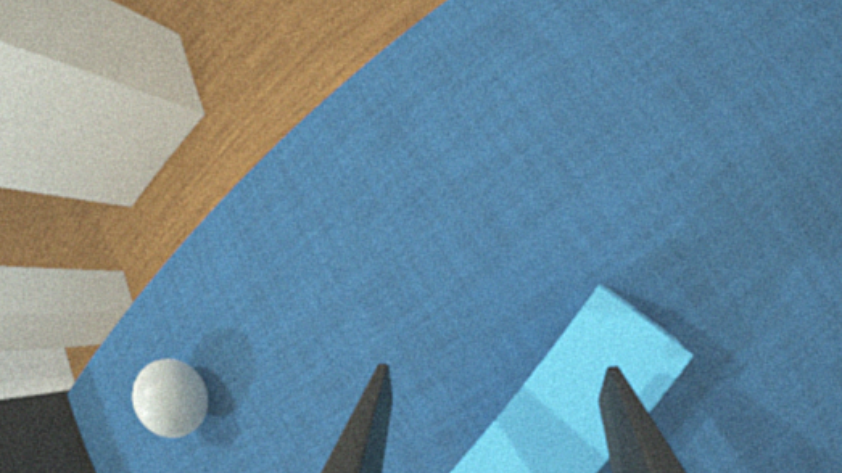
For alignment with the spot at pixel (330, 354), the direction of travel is left.
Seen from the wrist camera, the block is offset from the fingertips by 2.6 cm right.
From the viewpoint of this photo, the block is 16.2 cm away.
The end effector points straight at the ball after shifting 20.0 cm left and 9.9 cm down.
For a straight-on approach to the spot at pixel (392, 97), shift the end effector 5.5 cm left and 5.8 cm up.
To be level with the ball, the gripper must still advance 6.2 cm.
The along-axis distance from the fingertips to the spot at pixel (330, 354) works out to 9.1 cm.
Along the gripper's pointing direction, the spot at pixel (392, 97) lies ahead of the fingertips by 16.1 cm.
